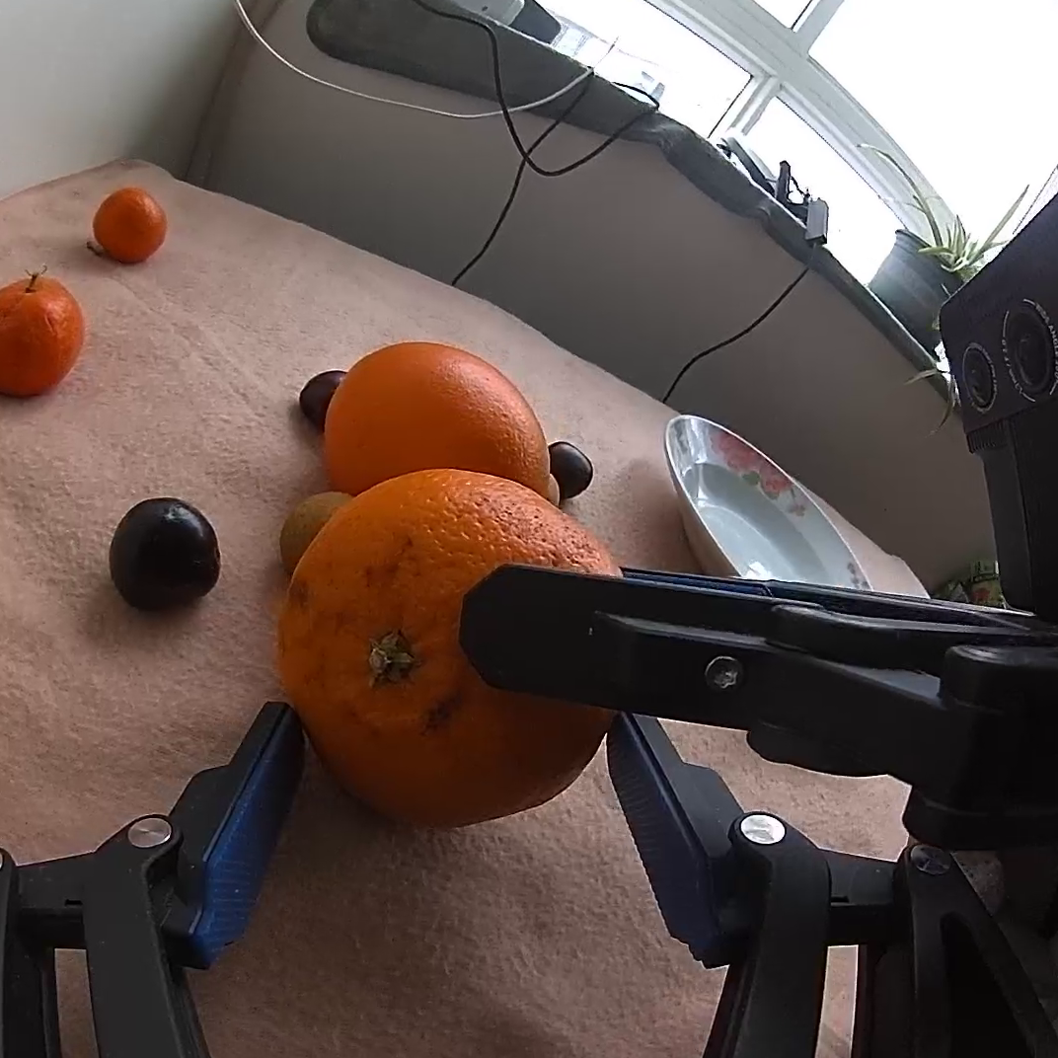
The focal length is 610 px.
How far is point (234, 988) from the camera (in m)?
0.087
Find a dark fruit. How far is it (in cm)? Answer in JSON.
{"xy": [163, 545], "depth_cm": 12.6}
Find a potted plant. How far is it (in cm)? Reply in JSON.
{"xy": [920, 273], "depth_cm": 50.4}
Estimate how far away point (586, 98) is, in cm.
37.9
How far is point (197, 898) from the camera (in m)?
0.063
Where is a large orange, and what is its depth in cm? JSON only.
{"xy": [394, 706], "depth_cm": 9.5}
